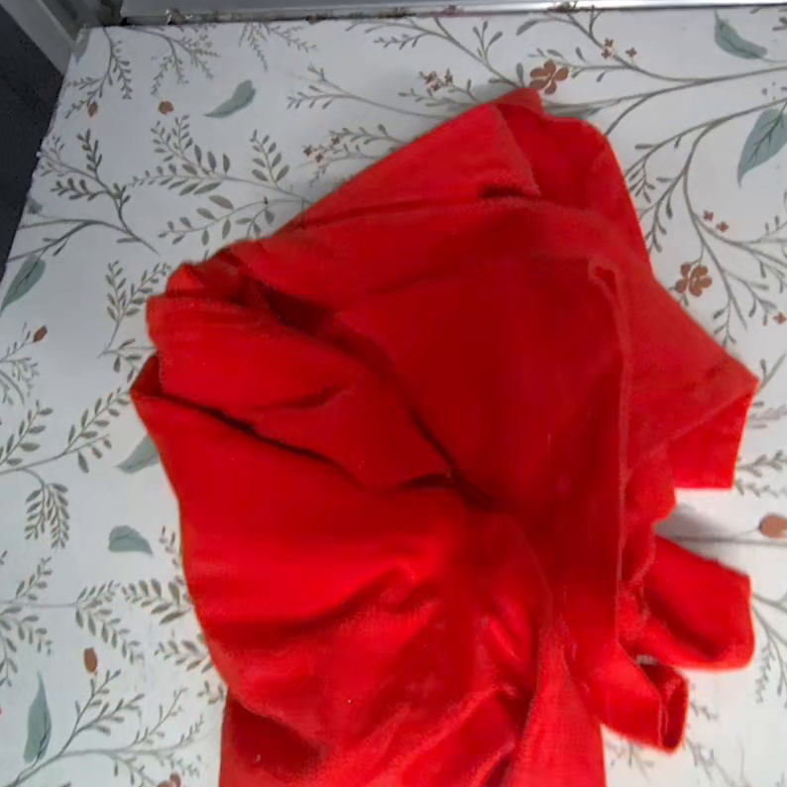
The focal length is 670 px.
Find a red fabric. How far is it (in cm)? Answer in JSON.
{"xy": [432, 396], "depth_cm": 20.5}
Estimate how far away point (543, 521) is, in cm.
19.1
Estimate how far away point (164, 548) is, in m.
0.285
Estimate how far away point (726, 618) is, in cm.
21.2
